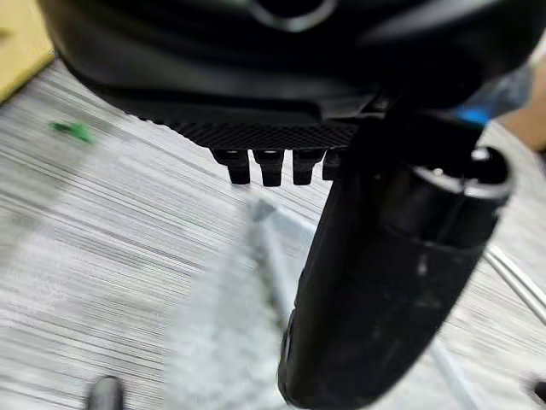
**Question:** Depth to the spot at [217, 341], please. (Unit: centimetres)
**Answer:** 62 cm

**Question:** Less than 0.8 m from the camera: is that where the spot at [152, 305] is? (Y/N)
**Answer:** Y

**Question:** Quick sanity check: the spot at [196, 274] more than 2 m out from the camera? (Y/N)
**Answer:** N

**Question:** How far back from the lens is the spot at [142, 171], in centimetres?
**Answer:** 73 cm

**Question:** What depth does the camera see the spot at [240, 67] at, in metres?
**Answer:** 0.05 m

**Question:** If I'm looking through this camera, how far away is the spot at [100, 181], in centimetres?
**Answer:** 67 cm

